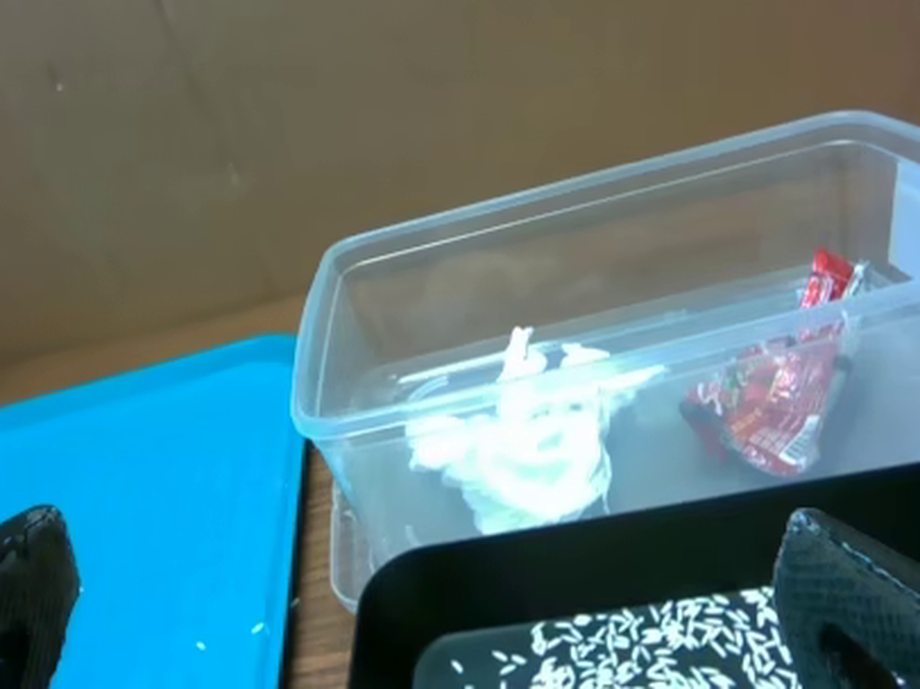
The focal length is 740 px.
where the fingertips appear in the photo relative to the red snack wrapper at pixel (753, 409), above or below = below
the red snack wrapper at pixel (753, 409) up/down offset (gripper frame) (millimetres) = 95 down
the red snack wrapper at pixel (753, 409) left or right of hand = right
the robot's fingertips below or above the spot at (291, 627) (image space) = above
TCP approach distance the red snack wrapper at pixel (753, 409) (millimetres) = 170
